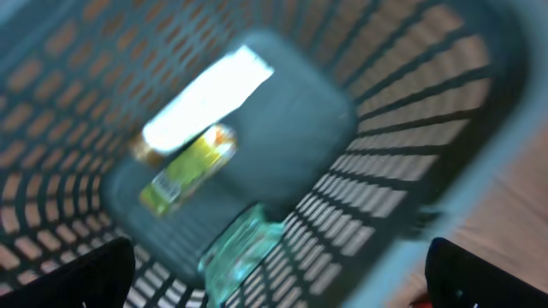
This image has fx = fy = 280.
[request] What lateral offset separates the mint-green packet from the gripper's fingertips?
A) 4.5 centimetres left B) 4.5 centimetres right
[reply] A)
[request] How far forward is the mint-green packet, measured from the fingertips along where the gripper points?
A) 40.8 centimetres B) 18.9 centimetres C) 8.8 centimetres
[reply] B)
